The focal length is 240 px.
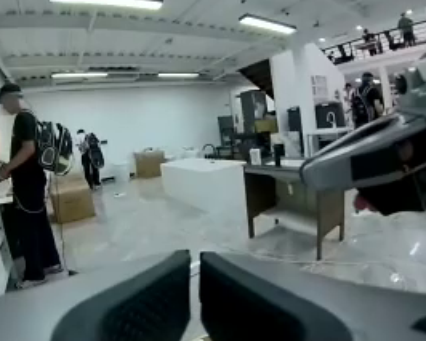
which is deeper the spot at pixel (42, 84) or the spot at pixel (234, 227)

spot at pixel (42, 84)

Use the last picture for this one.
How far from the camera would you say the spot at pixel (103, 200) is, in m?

4.60

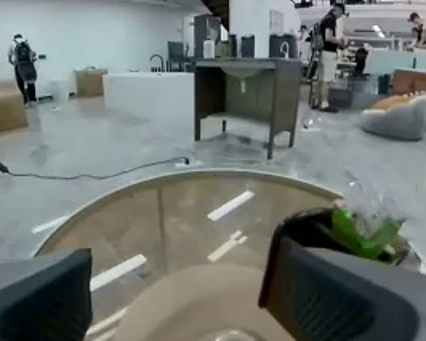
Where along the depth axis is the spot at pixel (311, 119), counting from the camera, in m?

3.31

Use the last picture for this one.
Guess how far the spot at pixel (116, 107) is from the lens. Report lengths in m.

3.76

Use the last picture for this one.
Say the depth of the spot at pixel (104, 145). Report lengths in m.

2.25

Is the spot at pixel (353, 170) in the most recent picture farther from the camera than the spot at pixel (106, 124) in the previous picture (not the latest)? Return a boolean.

False

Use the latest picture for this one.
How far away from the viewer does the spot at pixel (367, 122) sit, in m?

2.66

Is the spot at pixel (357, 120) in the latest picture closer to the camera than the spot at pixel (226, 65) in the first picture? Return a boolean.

True

